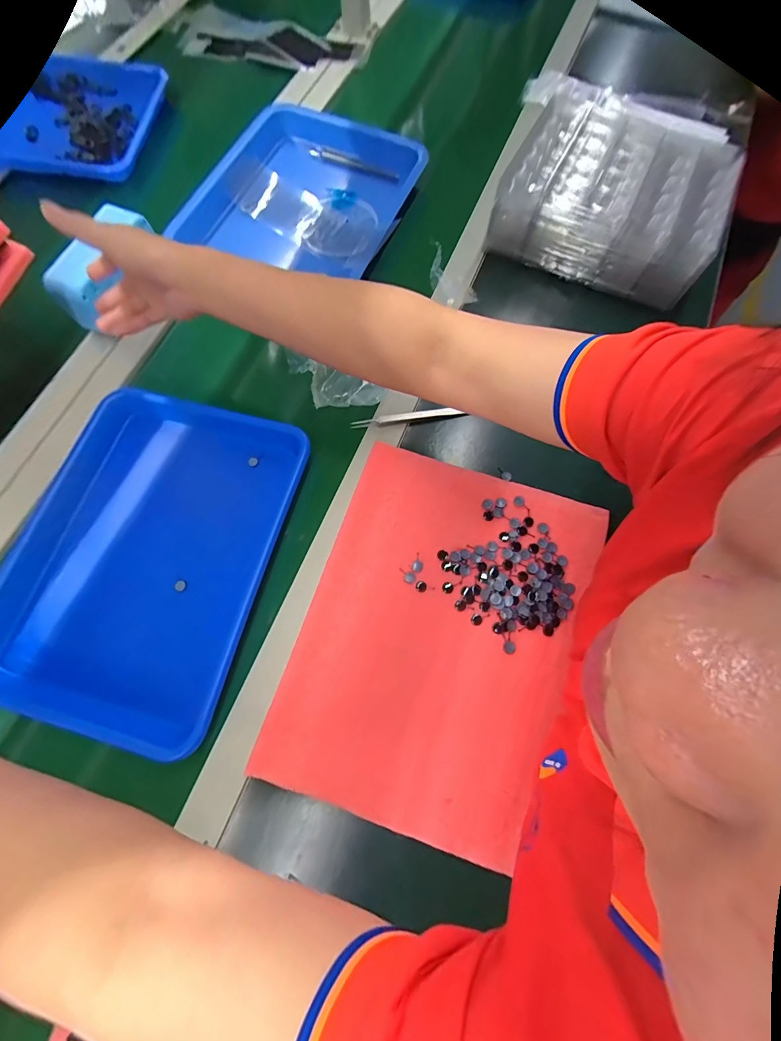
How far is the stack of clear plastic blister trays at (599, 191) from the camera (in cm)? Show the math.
Edges: (508, 166), (727, 229)
Actual span ≈ 29.6 cm
Span in the image = √((727 − 508)² + (229 − 166)²) = 228 px
Focal length ≈ 370 px
Depth = focal length × actual span ÷ span in the image = 370 × 29.6 ÷ 228 = 48.0 cm
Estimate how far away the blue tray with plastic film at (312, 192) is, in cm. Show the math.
Edges: (165, 235), (427, 152)
Actual span ≈ 39.3 cm
Span in the image = √((427 − 165)² + (235 − 152)²) = 275 px
Depth = focal length × actual span ÷ span in the image = 370 × 39.3 ÷ 275 = 52.9 cm
